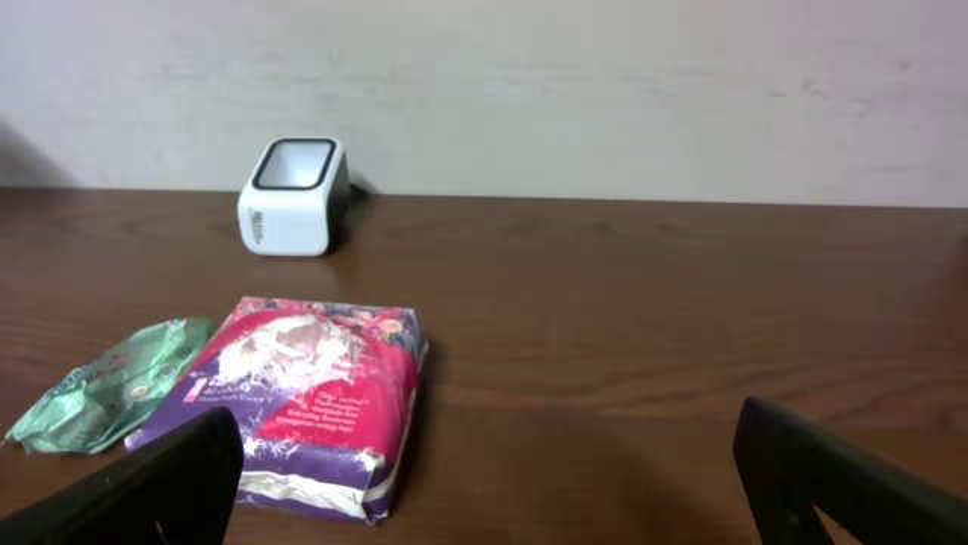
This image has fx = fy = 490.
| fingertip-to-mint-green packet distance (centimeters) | 30 |
